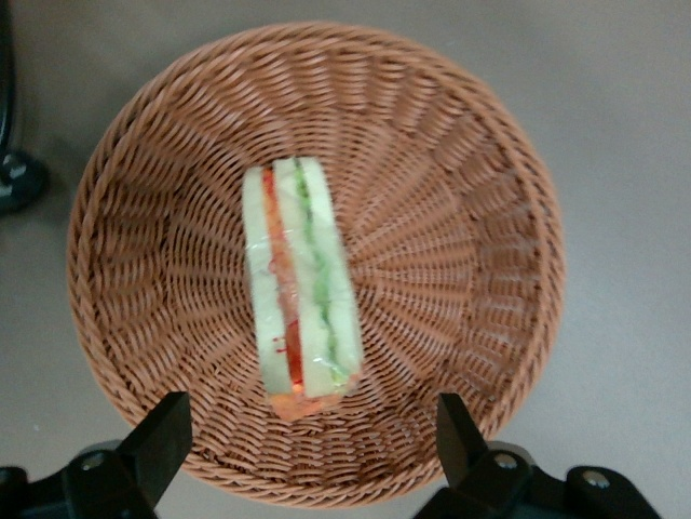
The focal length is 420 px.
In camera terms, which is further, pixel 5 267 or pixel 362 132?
pixel 5 267

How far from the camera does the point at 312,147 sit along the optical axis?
0.27 m

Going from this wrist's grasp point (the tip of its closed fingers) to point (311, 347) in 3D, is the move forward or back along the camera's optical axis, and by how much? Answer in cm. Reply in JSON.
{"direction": "forward", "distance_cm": 2.3}

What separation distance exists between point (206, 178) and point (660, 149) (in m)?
0.32

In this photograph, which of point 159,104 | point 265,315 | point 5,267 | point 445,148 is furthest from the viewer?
point 5,267

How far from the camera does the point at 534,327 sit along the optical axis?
0.827ft

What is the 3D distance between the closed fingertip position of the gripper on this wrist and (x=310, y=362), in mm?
22

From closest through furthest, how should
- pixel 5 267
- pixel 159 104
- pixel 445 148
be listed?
1. pixel 159 104
2. pixel 445 148
3. pixel 5 267

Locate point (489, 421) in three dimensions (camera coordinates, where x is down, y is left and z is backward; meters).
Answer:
(0.096, -0.087, -0.257)

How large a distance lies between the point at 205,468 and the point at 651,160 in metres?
0.37

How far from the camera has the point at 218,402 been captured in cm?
29.3

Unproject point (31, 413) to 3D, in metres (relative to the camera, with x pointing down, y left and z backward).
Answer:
(0.111, 0.237, -0.312)

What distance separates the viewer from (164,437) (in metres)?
0.13

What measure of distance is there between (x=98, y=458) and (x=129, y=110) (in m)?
0.19

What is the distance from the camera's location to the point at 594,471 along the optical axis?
97 mm

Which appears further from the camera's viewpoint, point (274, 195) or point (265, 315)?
point (274, 195)

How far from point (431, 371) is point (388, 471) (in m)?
0.07

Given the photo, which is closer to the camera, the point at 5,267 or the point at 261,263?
the point at 261,263

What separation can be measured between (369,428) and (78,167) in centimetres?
27.1

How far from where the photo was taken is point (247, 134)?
0.27 m

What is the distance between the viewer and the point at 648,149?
0.963 ft

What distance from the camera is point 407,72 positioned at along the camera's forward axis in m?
0.23

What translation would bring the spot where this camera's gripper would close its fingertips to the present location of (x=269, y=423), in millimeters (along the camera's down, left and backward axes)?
(61, 44, -135)

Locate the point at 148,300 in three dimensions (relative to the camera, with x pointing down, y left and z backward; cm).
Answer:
(2.3, 13.3, -27.7)

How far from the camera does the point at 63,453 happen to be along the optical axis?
0.32 metres

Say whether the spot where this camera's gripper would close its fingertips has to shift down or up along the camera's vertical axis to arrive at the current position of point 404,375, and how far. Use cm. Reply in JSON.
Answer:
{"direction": "down", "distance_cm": 2.6}

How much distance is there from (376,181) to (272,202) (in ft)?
0.25
